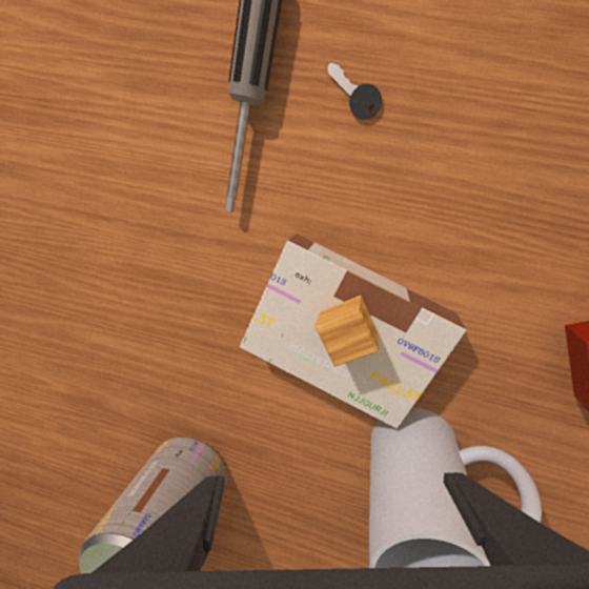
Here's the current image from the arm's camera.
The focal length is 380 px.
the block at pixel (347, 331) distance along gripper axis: 11 centimeters.
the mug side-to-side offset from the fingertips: Right: 6 centimeters.
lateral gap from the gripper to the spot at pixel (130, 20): Left: 12 centimeters.
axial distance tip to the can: 13 centimeters.
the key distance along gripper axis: 16 centimeters.
